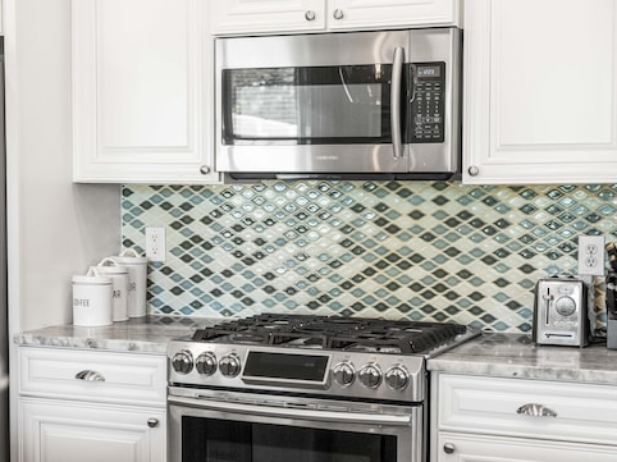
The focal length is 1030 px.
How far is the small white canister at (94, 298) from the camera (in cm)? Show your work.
Endpoints: (92, 270), (92, 327)
Actual size ≈ 19.9 cm
Apparent size = 327 - 270 = 57 px
Depth = focal length × actual size / apparent size = 1030 × 19.9 / 57 = 359.6 cm
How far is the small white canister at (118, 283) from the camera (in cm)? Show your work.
Endpoints: (105, 258), (128, 319)
Actual size ≈ 24.0 cm
Apparent size = √((128 - 105)² + (319 - 258)²) = 65 px
Depth = focal length × actual size / apparent size = 1030 × 24.0 / 65 = 380.3 cm
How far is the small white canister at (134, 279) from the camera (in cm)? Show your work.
Endpoints: (126, 248), (145, 316)
Actual size ≈ 26.6 cm
Apparent size = √((145 - 126)² + (316 - 248)²) = 71 px
Depth = focal length × actual size / apparent size = 1030 × 26.6 / 71 = 385.9 cm
